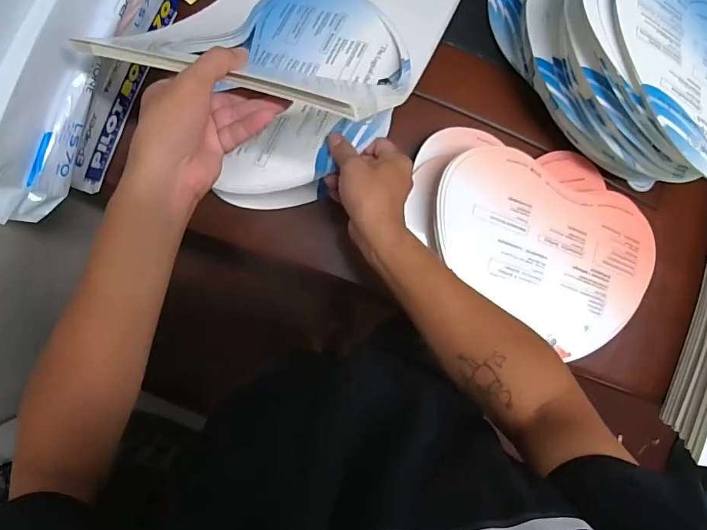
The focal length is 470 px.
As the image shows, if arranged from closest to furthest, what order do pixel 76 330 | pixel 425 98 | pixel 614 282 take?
pixel 76 330, pixel 614 282, pixel 425 98

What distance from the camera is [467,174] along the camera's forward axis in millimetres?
501

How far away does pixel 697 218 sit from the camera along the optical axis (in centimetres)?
59.8

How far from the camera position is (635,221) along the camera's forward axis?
1.686ft

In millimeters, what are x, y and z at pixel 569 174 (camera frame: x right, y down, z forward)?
(288, -120, 573)

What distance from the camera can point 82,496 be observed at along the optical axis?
0.238 m

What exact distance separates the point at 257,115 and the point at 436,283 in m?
0.200

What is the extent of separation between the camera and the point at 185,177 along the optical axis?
29.0 cm

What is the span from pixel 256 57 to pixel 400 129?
197mm

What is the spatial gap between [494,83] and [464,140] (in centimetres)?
12.0

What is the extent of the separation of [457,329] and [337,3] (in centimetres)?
41.9

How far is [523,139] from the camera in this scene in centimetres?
58.4

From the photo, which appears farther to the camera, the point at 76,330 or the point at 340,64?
the point at 340,64

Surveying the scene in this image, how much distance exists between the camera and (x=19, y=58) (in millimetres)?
315

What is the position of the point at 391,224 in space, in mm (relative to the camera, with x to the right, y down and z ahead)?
(34, -37, 422)

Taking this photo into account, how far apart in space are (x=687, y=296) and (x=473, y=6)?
541mm

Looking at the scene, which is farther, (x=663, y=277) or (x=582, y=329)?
(x=663, y=277)

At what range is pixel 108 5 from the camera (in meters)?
0.389

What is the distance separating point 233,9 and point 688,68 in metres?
0.536

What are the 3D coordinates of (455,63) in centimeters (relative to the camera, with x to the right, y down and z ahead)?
(14.0, -27.2, 58.8)

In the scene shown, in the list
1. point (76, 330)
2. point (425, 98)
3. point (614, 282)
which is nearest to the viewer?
point (76, 330)

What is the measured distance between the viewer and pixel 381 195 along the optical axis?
0.431 m
